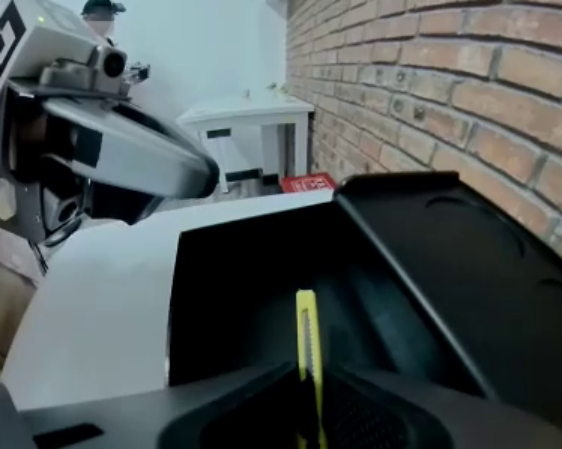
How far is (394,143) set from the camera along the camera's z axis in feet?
1.536

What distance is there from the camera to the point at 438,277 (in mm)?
98

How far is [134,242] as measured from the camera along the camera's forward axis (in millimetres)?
264

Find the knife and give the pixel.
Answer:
[305, 340]

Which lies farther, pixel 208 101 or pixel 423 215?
pixel 208 101

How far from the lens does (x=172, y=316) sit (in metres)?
0.103

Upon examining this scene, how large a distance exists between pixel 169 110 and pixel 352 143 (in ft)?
5.077

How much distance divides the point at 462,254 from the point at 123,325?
0.892 ft

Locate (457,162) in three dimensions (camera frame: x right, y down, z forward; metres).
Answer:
(0.283, -0.110, 0.300)

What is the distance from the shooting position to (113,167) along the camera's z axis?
10.0cm

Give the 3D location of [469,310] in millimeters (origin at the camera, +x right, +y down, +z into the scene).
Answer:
(90, 39, 80)

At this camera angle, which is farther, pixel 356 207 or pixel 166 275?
pixel 166 275

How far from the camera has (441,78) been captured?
30.2 cm

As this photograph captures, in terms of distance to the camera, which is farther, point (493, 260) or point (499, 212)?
point (499, 212)

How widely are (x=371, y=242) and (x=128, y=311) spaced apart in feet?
0.717

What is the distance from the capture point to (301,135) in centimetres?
107.4

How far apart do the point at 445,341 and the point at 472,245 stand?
7.8 cm

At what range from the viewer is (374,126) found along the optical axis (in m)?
0.537
